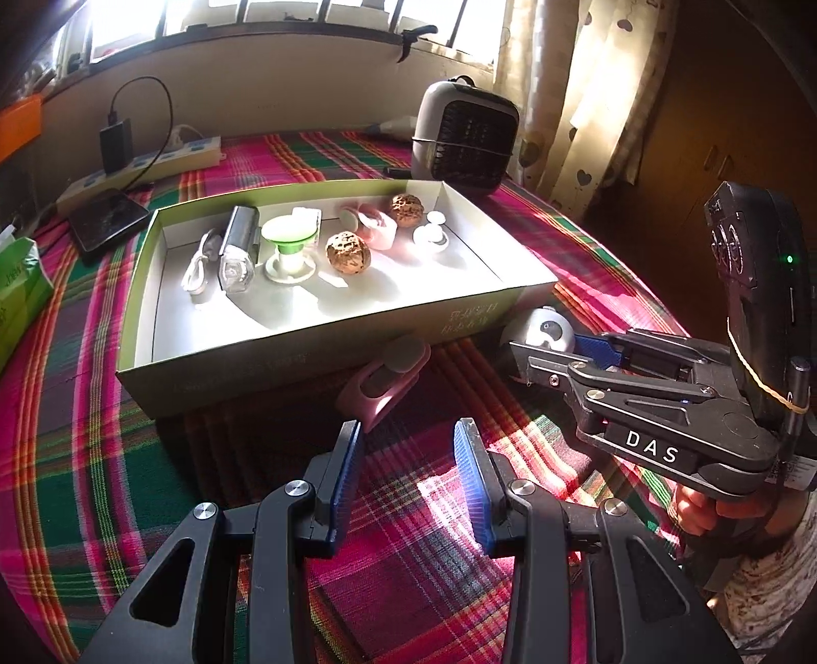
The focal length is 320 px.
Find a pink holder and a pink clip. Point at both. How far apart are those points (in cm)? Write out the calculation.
Pink holder: at (353, 404), depth ≈ 12.4 cm
Pink clip: at (381, 383), depth ≈ 12.9 cm
Gap in the image plane ≈ 1.4 cm
Depth gap = 12.9 - 12.4 = 0.5 cm
Straight-line distance = √(gap in the image plane² + depth gap²) = √(1.4² + 0.5²) = 1.5 cm
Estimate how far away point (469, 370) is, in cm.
17.1
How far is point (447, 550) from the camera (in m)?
0.108
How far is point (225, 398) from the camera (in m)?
0.121
